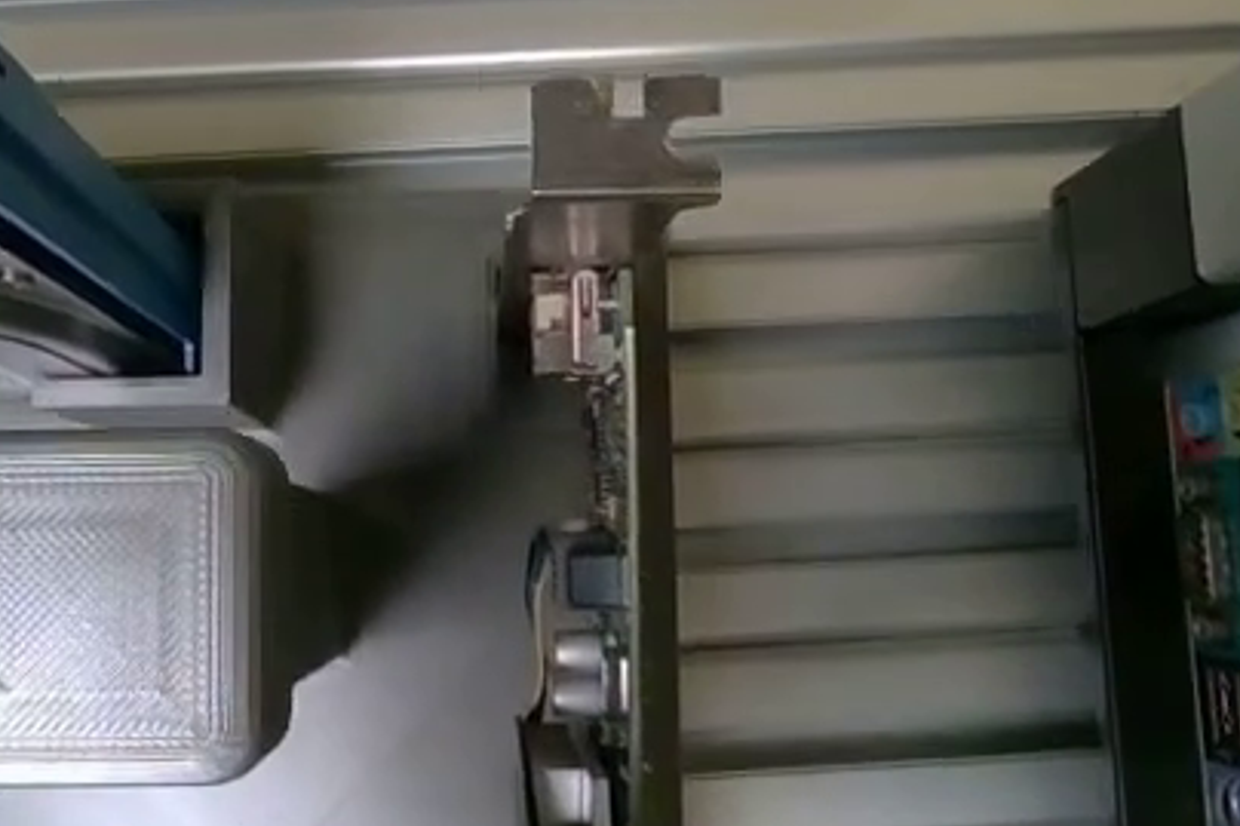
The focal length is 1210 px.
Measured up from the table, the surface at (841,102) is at 0.0 centimeters.
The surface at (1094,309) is 2.3 centimeters above the table.
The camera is 23.9 centimeters above the table.
